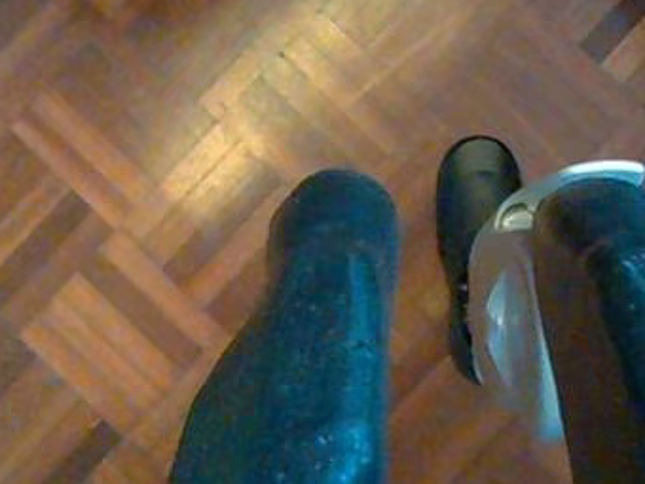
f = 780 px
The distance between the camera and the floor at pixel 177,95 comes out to 64 centimeters.
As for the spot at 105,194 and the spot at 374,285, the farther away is the spot at 105,194.
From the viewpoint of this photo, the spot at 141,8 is 64 centimeters away.
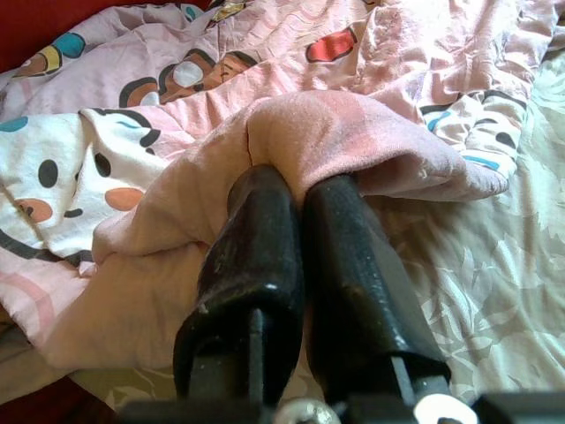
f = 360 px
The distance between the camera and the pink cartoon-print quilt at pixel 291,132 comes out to 8 centimeters.
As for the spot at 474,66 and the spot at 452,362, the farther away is the spot at 474,66.
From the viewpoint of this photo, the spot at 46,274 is 28 centimeters away.
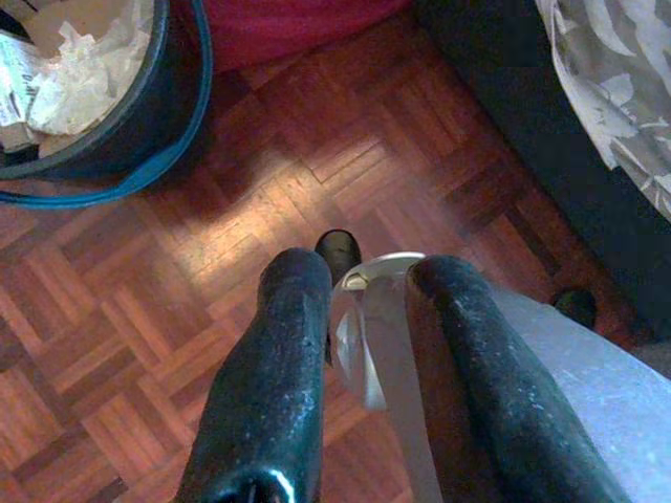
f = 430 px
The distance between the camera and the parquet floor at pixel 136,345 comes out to 62 centimeters.
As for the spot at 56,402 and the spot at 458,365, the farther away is the spot at 56,402.
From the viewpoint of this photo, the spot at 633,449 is 9 centimeters away.
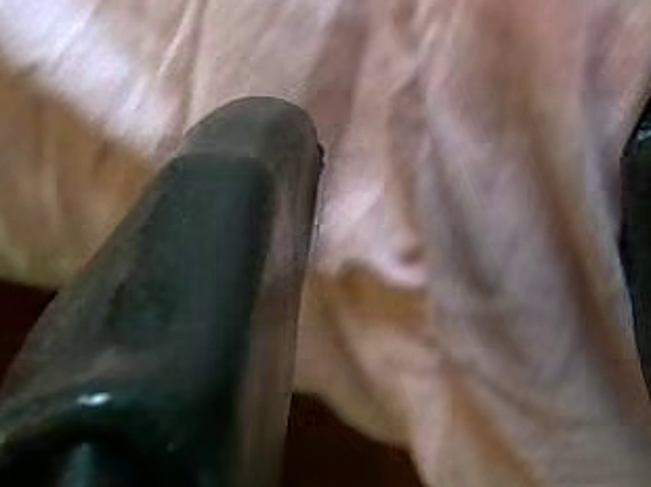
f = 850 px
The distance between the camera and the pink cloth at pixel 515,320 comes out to 10 centimeters.
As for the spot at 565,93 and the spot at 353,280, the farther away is the spot at 353,280.
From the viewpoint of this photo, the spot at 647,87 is 8 centimeters away.
